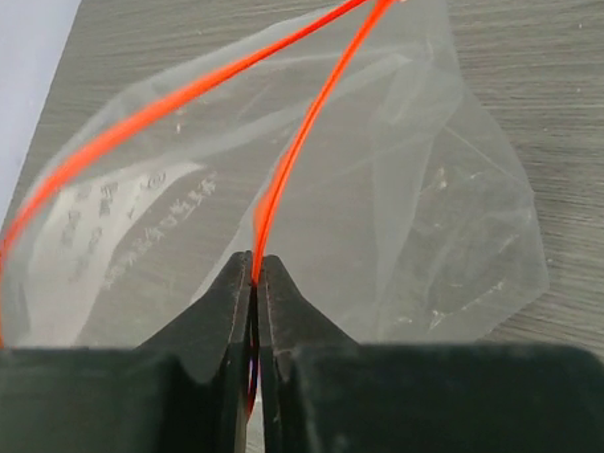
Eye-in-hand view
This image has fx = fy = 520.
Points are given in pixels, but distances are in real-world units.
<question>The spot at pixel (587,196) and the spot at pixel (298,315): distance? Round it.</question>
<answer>approx. 24 centimetres</answer>
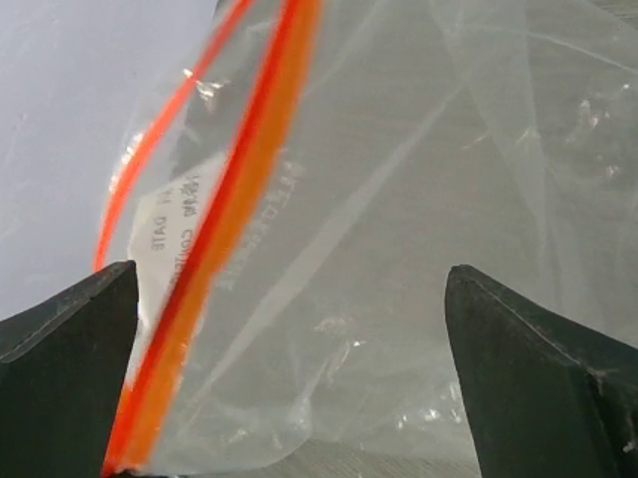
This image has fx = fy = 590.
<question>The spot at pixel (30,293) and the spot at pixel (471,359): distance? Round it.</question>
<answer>approx. 69 centimetres</answer>
